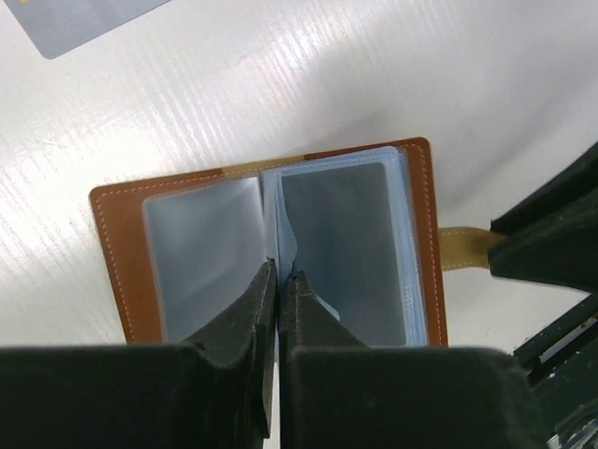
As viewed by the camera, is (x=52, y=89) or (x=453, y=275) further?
(x=453, y=275)

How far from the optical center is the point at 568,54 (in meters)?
0.230

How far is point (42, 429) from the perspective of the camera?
30 millimetres

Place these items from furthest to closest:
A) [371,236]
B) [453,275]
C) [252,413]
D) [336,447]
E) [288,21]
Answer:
1. [453,275]
2. [288,21]
3. [371,236]
4. [252,413]
5. [336,447]

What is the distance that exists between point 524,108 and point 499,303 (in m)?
0.120

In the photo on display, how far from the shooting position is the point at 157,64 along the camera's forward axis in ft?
0.570

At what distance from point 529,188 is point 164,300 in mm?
221

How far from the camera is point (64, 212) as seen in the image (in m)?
0.171

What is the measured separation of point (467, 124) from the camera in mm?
217

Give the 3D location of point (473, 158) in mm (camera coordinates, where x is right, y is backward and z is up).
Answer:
(101, -221, 38)

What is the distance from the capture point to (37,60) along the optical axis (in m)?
0.162

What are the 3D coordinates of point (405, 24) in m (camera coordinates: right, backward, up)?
(0.056, -0.201, 0.105)

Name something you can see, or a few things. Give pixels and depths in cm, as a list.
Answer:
- silvery card (88,15): 16.5 cm
- light-blue inner leaf (285,227): 14.9 cm
- card holder (342,246): 15.3 cm

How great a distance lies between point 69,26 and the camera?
164 mm

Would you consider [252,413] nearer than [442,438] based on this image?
No

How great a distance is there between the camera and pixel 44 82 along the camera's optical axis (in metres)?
0.164

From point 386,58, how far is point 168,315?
6.72 inches

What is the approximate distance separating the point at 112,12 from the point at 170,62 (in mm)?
30
